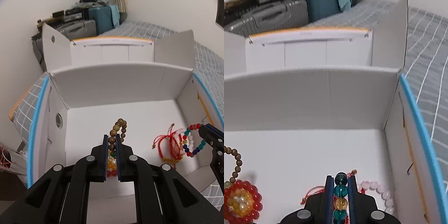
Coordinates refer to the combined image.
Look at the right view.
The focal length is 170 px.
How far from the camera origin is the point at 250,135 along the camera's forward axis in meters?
0.294

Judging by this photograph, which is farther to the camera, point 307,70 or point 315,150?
point 315,150

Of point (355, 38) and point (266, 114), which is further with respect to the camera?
point (355, 38)

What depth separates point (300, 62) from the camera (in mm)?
436

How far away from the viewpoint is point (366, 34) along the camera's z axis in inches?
16.53

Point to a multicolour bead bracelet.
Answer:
(340, 194)

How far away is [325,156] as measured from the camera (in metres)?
0.263

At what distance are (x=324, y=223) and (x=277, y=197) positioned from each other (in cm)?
18.6

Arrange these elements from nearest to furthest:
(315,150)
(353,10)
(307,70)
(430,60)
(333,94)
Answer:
(307,70) < (333,94) < (315,150) < (430,60) < (353,10)

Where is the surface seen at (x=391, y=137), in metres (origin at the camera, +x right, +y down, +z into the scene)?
(0.085, 0.037, 0.251)

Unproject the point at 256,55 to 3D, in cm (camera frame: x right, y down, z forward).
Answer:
(-21.9, -16.4, 42.8)

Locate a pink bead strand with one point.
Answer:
(383, 194)

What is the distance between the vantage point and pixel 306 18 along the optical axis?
2.667 ft

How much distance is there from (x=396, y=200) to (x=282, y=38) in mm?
447

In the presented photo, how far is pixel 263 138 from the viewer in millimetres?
290

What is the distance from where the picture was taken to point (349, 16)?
838 millimetres

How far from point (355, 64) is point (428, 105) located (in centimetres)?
20.9

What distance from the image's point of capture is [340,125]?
290mm

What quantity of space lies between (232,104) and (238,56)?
209mm

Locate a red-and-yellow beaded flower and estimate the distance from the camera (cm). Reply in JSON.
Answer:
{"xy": [241, 200], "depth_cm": 20.0}
